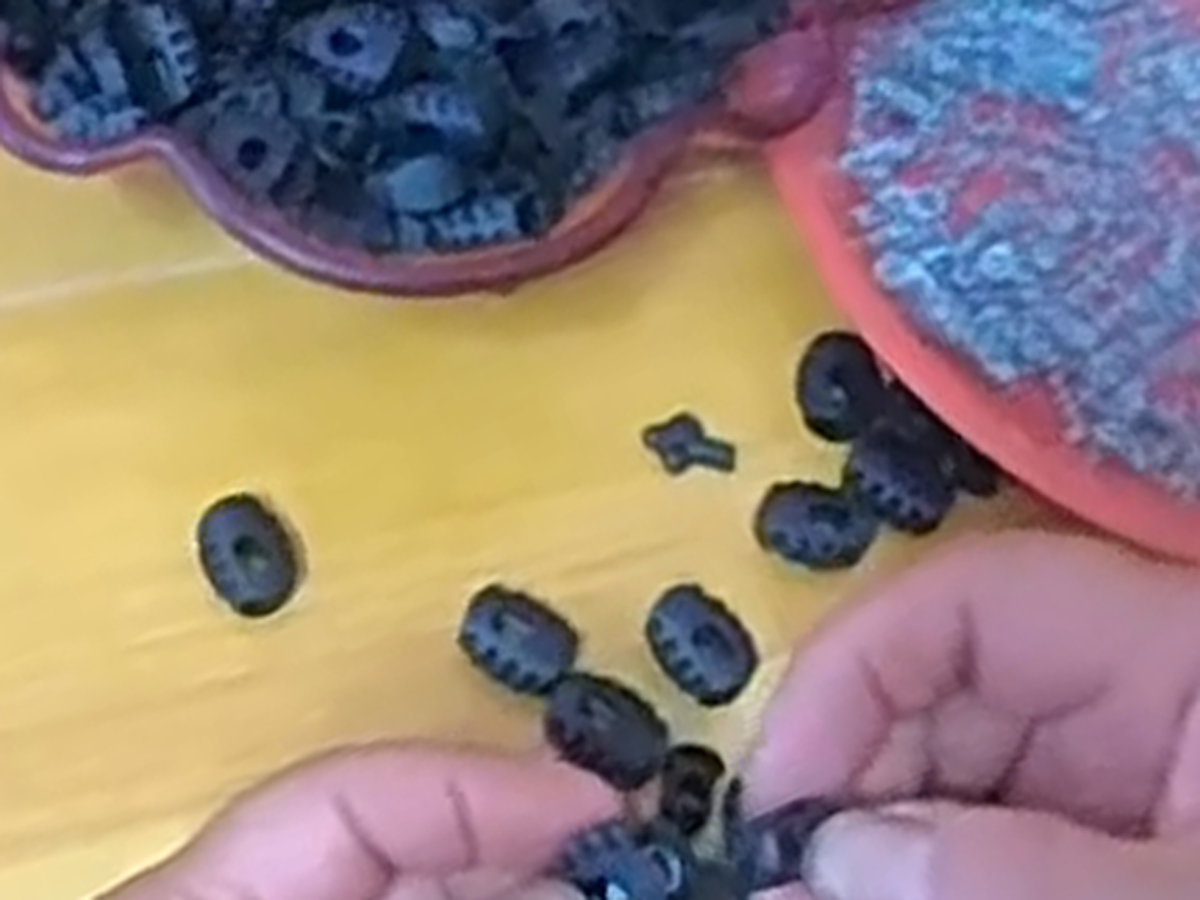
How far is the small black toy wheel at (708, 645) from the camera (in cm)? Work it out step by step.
Opposite edges: (655, 600), (745, 689)
Actual size ≈ 2.4 cm
Apparent size = √((745 − 655)² + (689 − 600)²) = 127 px
Focal length ≈ 2060 px
Distance from the camera = focal length × actual size / apparent size = 2060 × 2.4 / 127 = 38.9 cm
